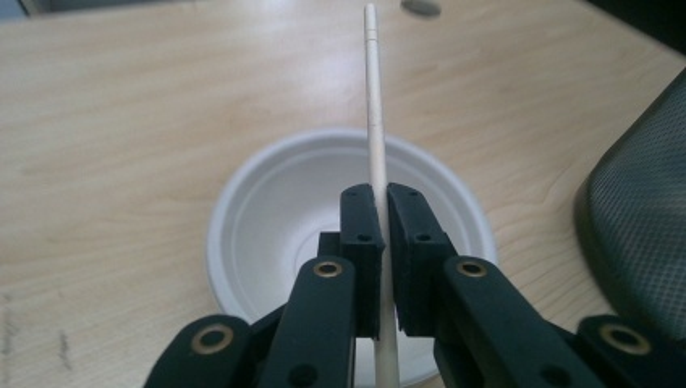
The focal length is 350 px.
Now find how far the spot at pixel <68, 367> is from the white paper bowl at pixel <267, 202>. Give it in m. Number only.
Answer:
0.114
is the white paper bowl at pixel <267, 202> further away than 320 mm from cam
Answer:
no
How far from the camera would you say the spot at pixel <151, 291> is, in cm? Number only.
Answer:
17.9
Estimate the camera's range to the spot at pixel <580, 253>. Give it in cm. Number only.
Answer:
23.0
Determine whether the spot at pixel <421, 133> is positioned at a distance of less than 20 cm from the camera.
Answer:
no
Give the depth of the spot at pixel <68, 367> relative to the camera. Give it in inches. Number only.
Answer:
6.1
